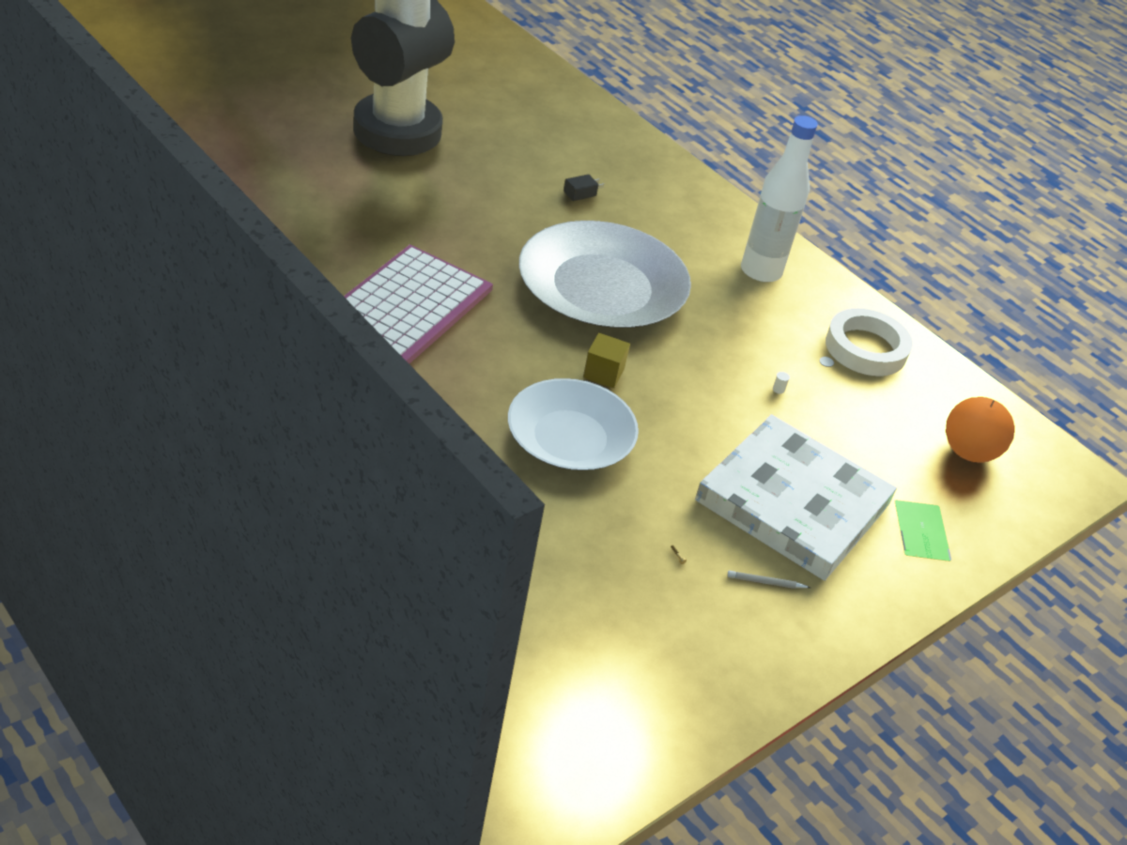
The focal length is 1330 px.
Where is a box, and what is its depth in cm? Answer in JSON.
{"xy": [796, 496], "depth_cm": 148.1}
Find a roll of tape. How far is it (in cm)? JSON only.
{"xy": [861, 356], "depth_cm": 169.1}
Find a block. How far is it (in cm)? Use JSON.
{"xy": [606, 361], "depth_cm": 159.3}
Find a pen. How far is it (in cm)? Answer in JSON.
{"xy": [765, 580], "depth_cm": 141.4}
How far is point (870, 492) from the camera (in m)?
1.502
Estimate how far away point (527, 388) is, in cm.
155.6
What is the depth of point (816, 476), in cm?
150.9
